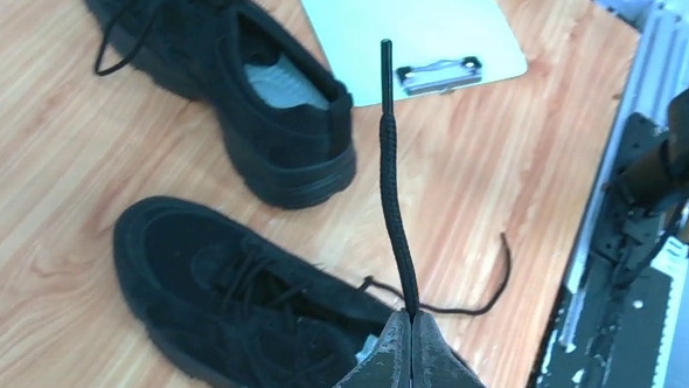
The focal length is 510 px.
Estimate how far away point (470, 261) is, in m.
0.463
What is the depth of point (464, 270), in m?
0.458
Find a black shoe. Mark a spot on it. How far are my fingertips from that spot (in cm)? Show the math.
Where the fingertips would meet: pixel (411, 321), depth ~ 14.9 cm
Black shoe: pixel (257, 321), depth ~ 30.7 cm
Ahead = object depth - fingertip depth = 30.7 - 14.9 = 15.8 cm
Right of the fingertips ~ -9.5 cm
Down from the fingertips ~ 1.9 cm
Distance = sqrt(ahead**2 + right**2 + down**2) = sqrt(15.8**2 + (-9.5)**2 + 1.9**2) = 18.5 cm
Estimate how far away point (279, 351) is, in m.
0.305
